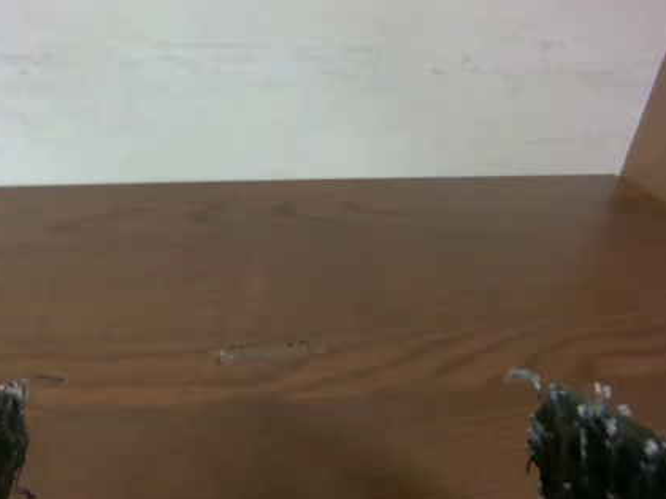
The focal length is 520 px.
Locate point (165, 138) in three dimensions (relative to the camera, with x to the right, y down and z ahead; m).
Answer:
(-0.194, -0.129, 0.578)

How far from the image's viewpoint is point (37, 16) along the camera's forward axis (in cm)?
48.6

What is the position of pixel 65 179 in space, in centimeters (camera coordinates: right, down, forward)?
(-31.5, -8.3, 57.2)

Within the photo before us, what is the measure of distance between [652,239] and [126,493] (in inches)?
22.18

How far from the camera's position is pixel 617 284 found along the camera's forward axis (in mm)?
496

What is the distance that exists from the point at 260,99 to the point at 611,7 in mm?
413

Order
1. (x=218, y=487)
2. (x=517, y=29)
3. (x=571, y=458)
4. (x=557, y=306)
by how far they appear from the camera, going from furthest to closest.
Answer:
(x=517, y=29) → (x=557, y=306) → (x=218, y=487) → (x=571, y=458)

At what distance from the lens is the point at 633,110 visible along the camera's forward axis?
70.5 cm

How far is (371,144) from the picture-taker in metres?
0.644

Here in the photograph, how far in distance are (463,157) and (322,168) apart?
0.184 m

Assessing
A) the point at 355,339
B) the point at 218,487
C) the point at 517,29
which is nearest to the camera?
the point at 218,487

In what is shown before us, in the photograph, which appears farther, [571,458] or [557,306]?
[557,306]

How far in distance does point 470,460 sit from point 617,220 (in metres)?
0.422

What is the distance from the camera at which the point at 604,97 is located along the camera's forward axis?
27.02 inches

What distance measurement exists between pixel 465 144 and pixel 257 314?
39.8 cm

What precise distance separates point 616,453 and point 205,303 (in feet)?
1.160

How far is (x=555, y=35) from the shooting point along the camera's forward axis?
2.074 feet

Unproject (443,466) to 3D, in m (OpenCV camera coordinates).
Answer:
(0.061, 0.122, 0.297)

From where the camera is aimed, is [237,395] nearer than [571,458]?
No

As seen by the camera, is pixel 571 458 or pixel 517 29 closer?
pixel 571 458

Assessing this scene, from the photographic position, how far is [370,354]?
0.374 metres

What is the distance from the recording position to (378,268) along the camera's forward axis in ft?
1.571

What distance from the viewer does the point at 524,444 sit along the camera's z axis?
0.319m
